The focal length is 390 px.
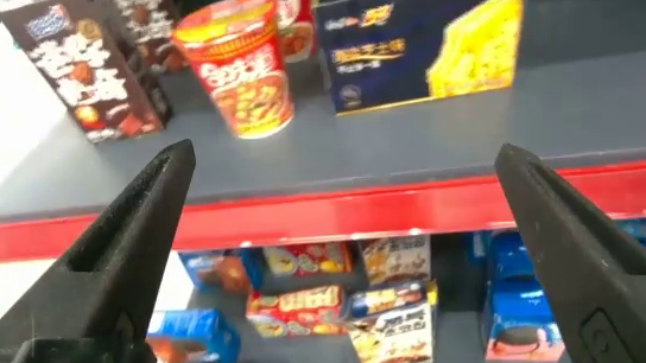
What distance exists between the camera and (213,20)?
0.300 meters

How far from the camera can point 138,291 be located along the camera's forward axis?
0.085 m

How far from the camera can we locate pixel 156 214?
9.5 cm

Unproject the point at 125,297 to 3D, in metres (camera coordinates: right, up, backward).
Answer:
(-0.041, -0.024, -0.080)

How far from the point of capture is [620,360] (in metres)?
0.075

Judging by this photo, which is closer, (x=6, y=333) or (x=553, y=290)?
(x=6, y=333)

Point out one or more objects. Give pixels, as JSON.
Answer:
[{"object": "red lip", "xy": [411, 196]}]

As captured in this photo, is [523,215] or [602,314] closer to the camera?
[602,314]

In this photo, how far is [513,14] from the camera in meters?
0.273

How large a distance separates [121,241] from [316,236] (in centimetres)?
21.4

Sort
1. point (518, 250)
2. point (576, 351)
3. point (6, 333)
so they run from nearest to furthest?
point (6, 333) → point (576, 351) → point (518, 250)

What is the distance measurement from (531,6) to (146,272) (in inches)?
17.57

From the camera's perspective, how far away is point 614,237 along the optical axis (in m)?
0.087

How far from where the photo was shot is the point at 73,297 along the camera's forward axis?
70 mm

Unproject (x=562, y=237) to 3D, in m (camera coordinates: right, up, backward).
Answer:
(0.057, -0.013, -0.093)

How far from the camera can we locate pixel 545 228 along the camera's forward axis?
0.100 meters
